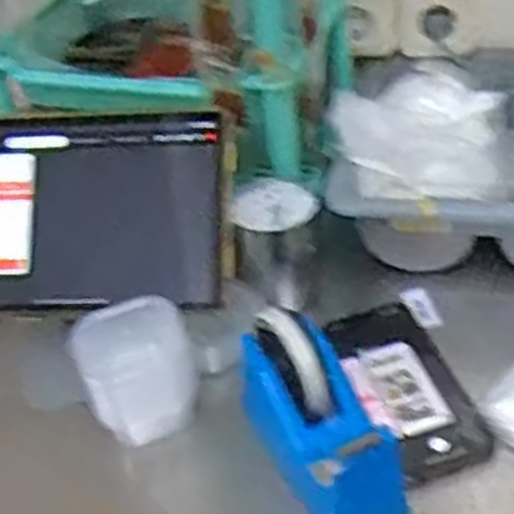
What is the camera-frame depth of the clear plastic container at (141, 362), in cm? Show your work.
Opposite edges: (116, 305), (158, 441)
True span across the line of sight ≈ 10.9 cm
Span in pixels = sqrt((158 - 116)^2 + (441 - 305)^2) = 142 px
Focal length ≈ 930 px
Distance = focal length * true span / span in pixels = 930 * 10.9 / 142 = 71.4 cm
